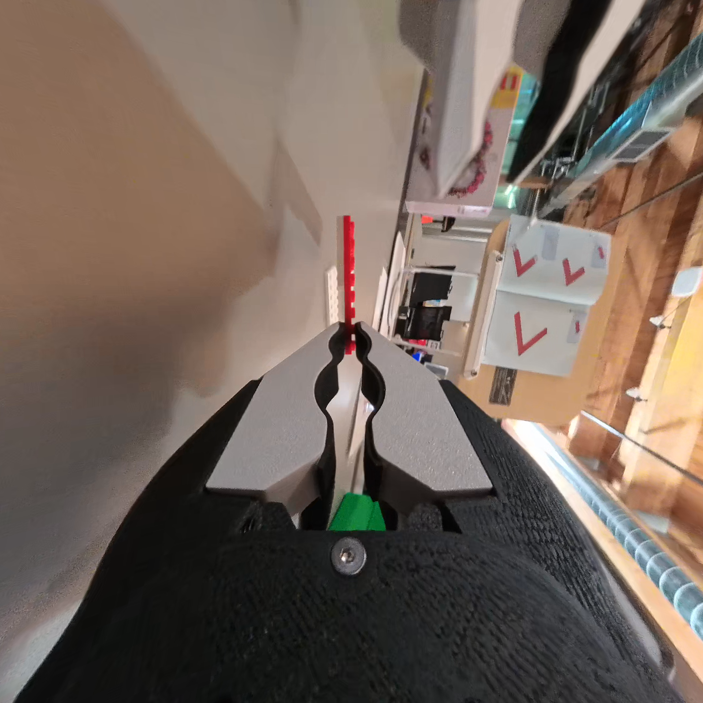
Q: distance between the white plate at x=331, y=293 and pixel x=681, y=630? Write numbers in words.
three hundred forty-seven centimetres
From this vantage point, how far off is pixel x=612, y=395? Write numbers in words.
three hundred ninety-three centimetres
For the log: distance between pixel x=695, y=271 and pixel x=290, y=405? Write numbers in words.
four hundred two centimetres
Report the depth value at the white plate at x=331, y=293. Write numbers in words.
twenty-three centimetres
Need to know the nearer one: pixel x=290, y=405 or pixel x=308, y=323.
pixel x=290, y=405
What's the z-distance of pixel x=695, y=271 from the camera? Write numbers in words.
two hundred sixty centimetres
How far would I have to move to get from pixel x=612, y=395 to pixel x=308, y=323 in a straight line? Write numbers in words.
five hundred fifteen centimetres
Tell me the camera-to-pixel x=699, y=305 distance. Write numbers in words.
two hundred sixty-four centimetres
